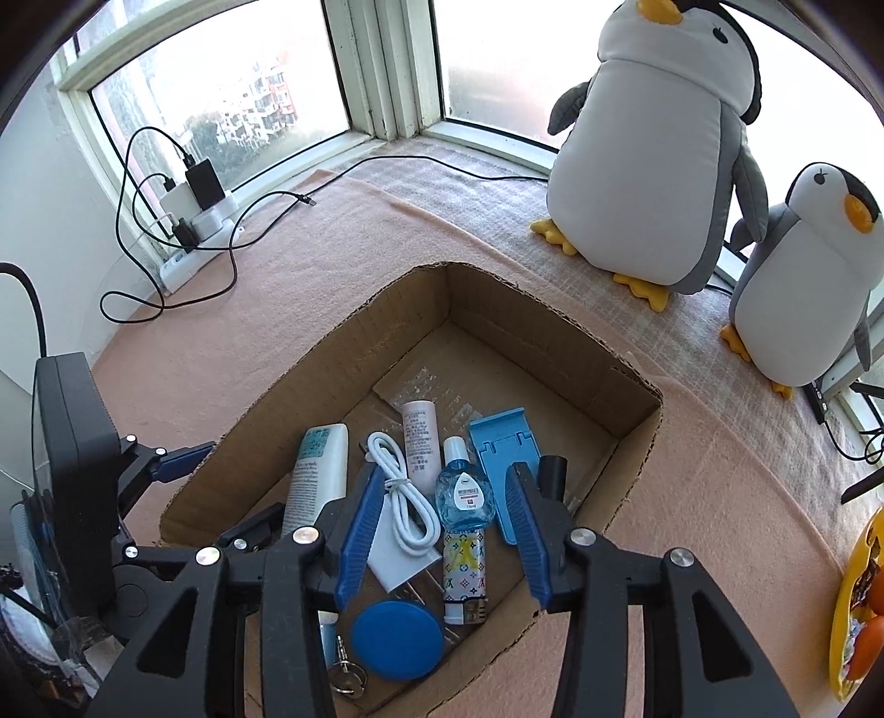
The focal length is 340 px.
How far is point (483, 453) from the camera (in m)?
0.196
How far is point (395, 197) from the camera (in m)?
0.359
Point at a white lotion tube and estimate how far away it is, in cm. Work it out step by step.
Pixel: (419, 415)
Opposite edges: (405, 453), (439, 450)
Size in pixels = sqrt((439 - 405)^2 + (453 - 450)^2) = 34 px
Real size: about 1.9 cm
Distance from the camera = focal length * real size / size in pixels = 340 * 1.9 / 34 = 19.0 cm
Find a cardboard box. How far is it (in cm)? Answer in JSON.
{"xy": [452, 335], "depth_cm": 24.8}
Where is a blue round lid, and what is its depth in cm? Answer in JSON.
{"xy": [397, 639], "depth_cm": 14.0}
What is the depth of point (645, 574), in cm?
6.3
